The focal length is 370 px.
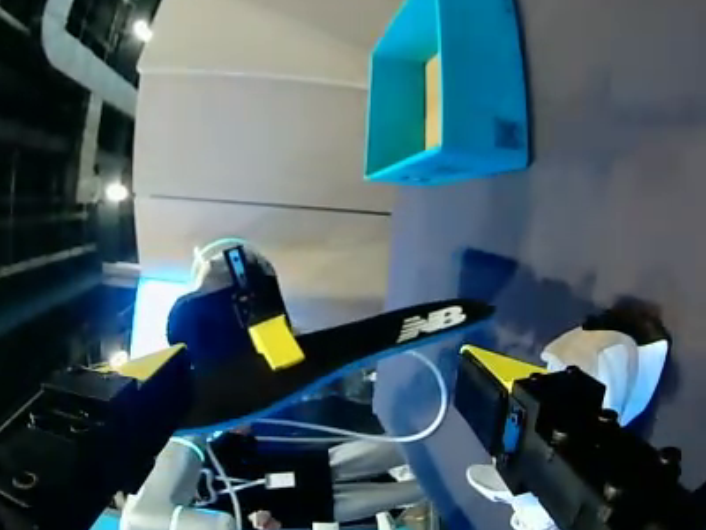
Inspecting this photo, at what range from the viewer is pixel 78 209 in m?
4.30

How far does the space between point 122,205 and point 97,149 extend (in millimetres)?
977

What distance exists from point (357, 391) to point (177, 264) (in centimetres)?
142.8

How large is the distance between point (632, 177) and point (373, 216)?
5.936 feet

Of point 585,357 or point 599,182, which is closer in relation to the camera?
point 585,357

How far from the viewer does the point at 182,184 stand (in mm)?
1832

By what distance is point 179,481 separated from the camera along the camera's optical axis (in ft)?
1.67

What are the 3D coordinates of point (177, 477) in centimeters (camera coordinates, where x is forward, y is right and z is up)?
(51.2, -28.8, -37.7)

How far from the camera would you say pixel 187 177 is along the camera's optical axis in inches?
71.74

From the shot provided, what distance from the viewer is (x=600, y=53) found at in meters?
0.30

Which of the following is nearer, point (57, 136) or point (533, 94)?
point (533, 94)

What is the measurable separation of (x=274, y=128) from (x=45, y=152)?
394.3cm

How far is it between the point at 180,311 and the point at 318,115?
5.560 feet

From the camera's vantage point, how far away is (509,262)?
0.51 meters

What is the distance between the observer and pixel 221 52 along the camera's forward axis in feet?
5.24

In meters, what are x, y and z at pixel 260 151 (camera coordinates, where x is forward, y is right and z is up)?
(1.824, -0.480, 0.587)

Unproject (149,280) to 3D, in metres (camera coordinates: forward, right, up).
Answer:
(1.867, -1.136, -0.112)

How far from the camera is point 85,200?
4.37 m

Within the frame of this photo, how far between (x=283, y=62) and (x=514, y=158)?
1612 mm

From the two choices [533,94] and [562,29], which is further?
[533,94]

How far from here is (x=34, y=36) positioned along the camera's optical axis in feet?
8.15

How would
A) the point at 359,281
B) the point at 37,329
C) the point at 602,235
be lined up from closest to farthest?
the point at 602,235, the point at 359,281, the point at 37,329

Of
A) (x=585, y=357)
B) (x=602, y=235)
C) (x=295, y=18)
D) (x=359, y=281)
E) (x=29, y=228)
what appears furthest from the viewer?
(x=29, y=228)
